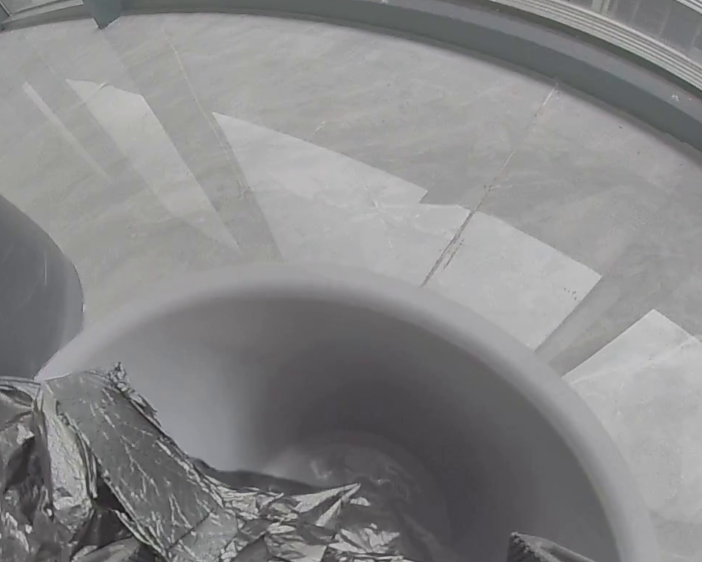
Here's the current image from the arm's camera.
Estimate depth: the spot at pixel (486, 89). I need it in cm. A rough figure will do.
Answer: 48 centimeters.
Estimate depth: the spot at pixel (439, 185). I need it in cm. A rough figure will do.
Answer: 41 centimeters.
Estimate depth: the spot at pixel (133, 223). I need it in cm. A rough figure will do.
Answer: 44 centimeters.
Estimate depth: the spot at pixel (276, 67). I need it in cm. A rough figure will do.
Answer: 56 centimeters.
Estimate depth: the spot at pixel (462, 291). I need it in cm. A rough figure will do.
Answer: 34 centimeters.
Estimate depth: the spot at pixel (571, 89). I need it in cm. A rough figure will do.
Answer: 47 centimeters.
